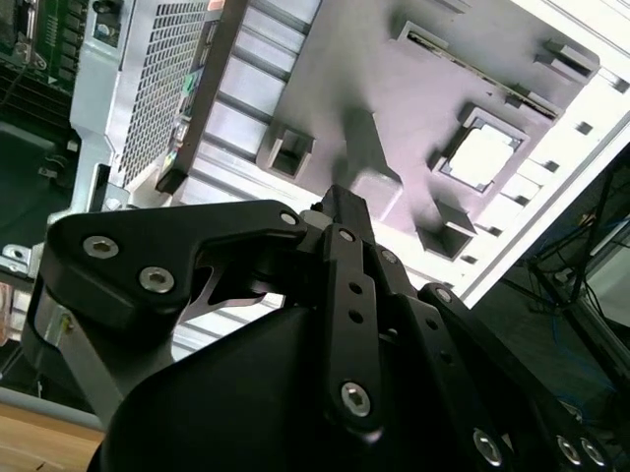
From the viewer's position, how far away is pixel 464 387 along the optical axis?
0.259 feet

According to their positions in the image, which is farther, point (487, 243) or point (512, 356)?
point (487, 243)

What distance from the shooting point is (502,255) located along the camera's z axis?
0.41m

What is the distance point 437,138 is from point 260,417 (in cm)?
32.2

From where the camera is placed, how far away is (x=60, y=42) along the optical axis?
0.976 feet

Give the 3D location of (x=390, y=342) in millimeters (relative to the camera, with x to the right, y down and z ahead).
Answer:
(19, 27, 95)

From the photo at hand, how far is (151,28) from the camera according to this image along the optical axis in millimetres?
177

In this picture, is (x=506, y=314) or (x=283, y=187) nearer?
(x=283, y=187)

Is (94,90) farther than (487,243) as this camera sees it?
No

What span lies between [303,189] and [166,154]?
12.6 cm

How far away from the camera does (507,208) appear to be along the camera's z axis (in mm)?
381

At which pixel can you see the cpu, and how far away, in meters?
(482, 155), 0.331 meters

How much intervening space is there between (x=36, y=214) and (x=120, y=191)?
97 mm

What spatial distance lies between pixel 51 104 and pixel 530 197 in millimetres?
437

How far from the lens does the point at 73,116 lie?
0.572 feet

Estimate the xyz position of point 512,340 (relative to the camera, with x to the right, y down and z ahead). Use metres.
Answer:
(0.827, 0.449, 1.611)

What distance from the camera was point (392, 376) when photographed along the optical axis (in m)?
0.09

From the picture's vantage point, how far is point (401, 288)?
0.12m
